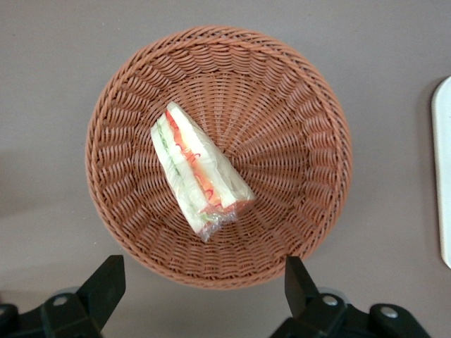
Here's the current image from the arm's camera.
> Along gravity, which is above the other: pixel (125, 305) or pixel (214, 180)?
Pixel (214, 180).
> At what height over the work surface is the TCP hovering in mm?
199 millimeters.
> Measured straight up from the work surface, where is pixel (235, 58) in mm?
36 millimeters.
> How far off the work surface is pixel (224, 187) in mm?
122 millimeters.
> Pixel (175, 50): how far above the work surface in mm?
52 millimeters.
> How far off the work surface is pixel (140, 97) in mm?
27 millimeters.
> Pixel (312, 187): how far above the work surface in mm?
25 millimeters.
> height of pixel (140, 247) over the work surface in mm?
49 millimeters.
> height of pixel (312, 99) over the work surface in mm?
48 millimeters.
